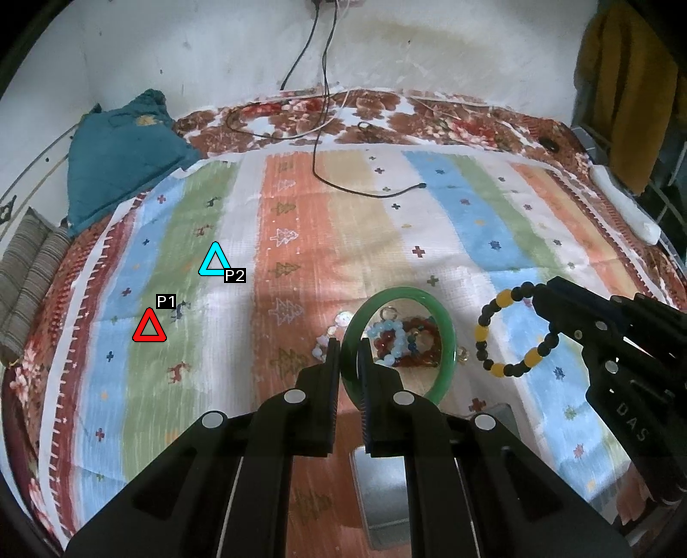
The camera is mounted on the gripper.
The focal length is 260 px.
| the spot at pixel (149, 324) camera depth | 11 inches |
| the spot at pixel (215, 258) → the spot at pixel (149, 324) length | 5 inches |
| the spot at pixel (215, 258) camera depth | 14 inches |
